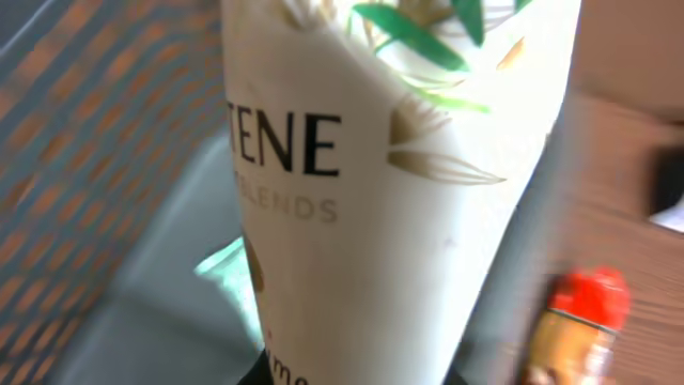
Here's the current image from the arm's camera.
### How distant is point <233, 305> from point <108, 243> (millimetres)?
136

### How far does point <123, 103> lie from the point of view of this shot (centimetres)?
26.0

